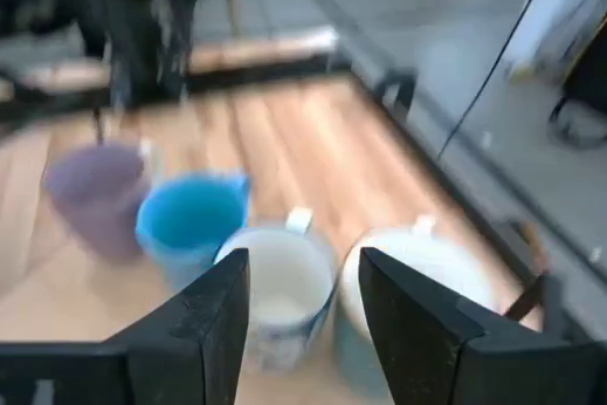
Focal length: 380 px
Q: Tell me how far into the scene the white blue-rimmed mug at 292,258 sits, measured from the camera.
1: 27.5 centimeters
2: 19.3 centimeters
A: 1
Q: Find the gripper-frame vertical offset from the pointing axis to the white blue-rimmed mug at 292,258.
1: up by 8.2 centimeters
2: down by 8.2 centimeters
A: 2
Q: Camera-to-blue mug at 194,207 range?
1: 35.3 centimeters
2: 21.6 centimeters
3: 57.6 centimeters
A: 1
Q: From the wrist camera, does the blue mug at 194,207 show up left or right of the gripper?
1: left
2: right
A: 1
